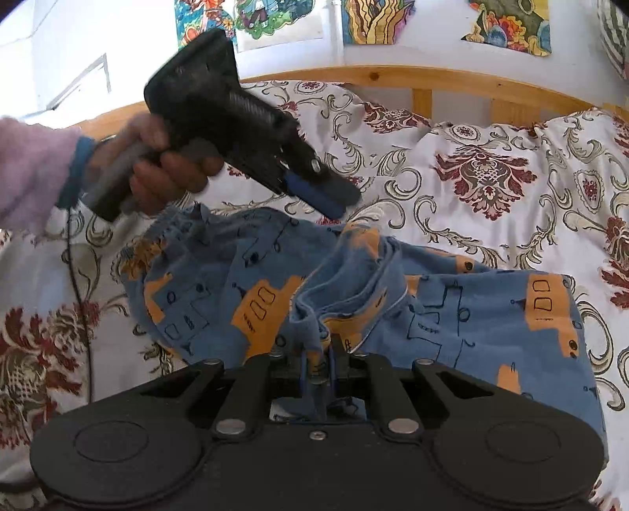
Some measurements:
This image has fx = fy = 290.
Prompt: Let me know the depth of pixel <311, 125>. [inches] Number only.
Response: 18.3

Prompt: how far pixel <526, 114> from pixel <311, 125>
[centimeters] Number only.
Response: 48.9

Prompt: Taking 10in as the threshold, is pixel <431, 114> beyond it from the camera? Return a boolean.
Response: true

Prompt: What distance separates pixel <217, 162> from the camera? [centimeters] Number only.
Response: 20.2

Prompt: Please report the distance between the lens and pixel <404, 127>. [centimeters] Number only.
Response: 50.6

